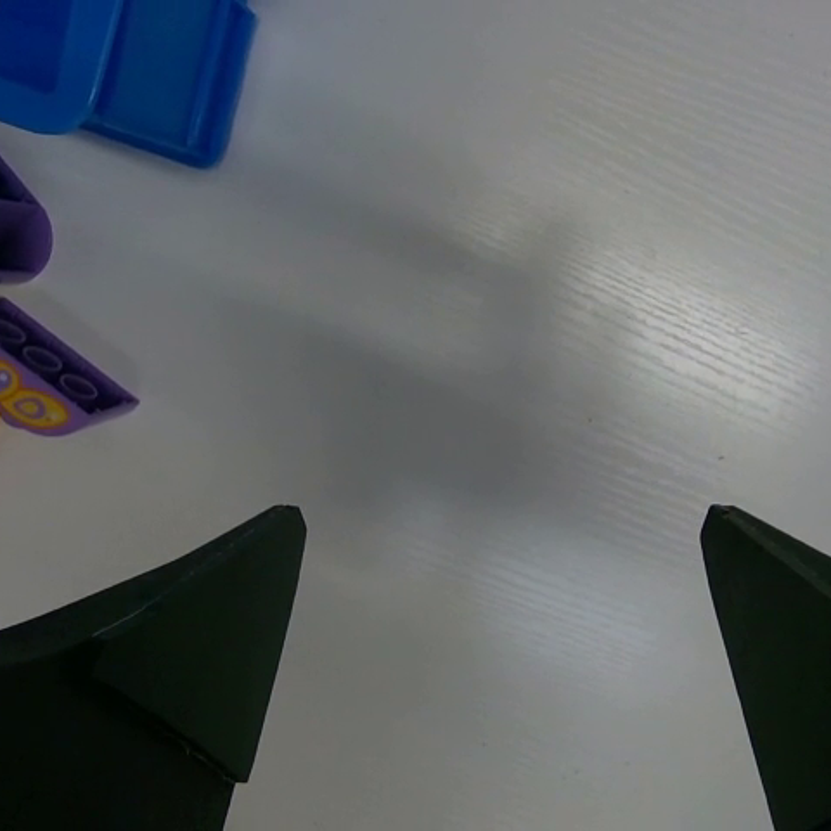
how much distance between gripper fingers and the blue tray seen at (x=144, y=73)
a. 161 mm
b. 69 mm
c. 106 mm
a
